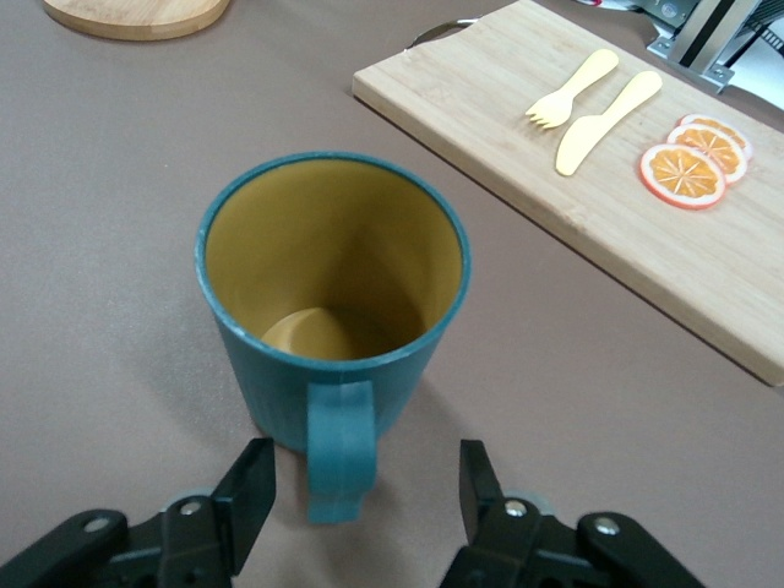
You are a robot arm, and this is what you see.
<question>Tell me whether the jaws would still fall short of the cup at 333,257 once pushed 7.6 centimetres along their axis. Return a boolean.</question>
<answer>False</answer>
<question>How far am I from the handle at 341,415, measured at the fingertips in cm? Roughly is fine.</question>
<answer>5 centimetres.</answer>
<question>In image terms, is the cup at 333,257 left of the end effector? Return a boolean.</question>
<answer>True</answer>
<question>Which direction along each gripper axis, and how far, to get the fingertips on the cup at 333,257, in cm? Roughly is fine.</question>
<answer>Left: 2 centimetres, up: 8 centimetres, forward: 4 centimetres.</answer>
